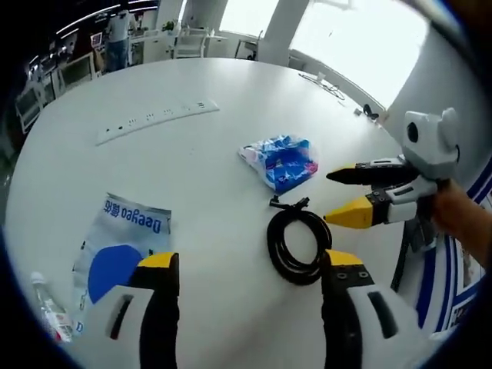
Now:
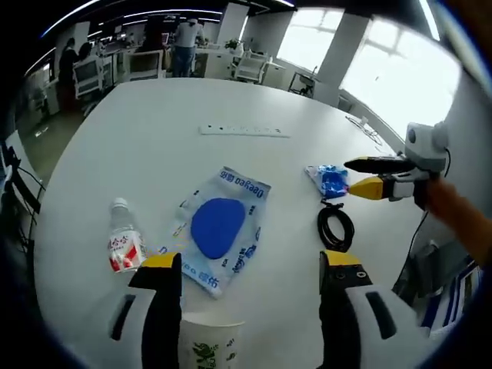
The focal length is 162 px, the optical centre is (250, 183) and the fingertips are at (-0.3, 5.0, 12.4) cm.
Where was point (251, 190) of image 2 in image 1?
[143, 224]
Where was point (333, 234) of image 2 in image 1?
[292, 256]
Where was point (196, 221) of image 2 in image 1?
[91, 284]
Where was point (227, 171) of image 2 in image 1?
[112, 200]
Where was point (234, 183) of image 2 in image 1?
[120, 217]
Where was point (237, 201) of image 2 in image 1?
[128, 246]
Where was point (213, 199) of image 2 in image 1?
[101, 250]
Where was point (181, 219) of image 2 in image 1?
[81, 286]
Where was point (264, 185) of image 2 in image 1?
[160, 212]
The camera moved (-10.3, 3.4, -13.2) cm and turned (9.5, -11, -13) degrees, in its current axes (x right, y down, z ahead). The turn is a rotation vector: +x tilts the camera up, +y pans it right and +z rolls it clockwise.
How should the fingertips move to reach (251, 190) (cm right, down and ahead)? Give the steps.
Match in image 1: (143, 224)
Lens distortion: too large to triangulate
Estimated depth ~ 29.7 cm
Right of the camera = (x - centre x) * depth / focal length = (251 - 250) * 29.7 / 162 = 0.2 cm
Down from the camera = (y - centre y) * depth / focal length = (190 - 183) * 29.7 / 162 = 1.3 cm
Offset = (right, down, depth) - fingertips = (0.2, 1.3, 29.7) - (-0.3, 5.0, 12.4) = (0.5, -3.7, 17.3) cm
If I closed now, would that point be between the fingertips? no
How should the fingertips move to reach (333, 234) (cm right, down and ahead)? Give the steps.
Match in image 1: (292, 256)
Lens distortion: significant, but it mostly cancels in the depth
Corrected for the turn = (292, 256) rotated by (-9.5, 11, 13) degrees = (309, 311)
Parallax in y = 311 - 234 = 77 px
Pixels from centre = 311 - 183 = 128 px
Depth = (focal length * move down - pixels from centre * move ahead) / parallax = (162 * 3.4 - 128 * (-13.2)) / 77 = (550.8 - (-1689.6)) / 77 = 2240.4 / 77 = 29.1 cm
Right of the camera ~ 17.1 cm
Down from the camera ~ 10.7 cm
Offset = (right, down, depth) - fingertips = (17.1, 10.7, 29.1) - (-0.3, 5.0, 12.4) = (17.4, 5.7, 16.7) cm
If I closed now, would that point be between the fingertips? no
